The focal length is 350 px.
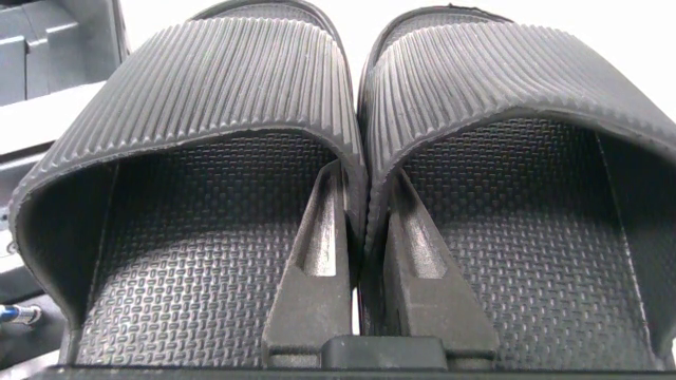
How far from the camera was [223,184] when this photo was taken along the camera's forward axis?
0.132m

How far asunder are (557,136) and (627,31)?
328mm

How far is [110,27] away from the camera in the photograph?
1.106ft

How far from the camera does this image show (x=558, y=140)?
13.4 cm

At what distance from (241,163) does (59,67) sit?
0.321 metres

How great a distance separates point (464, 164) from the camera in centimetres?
13.3

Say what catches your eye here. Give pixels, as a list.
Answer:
- black ribbed rubber slippers (233, 106)

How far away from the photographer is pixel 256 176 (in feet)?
0.434

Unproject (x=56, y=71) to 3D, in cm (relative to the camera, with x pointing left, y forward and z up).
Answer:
(26.9, 32.8, 11.4)

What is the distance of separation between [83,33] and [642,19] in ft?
1.848

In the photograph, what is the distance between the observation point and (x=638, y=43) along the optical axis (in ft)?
1.105

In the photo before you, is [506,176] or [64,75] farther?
[64,75]

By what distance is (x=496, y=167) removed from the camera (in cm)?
13.6

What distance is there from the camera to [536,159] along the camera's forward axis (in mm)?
136

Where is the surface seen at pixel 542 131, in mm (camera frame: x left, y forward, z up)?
(-81, 135, 23)
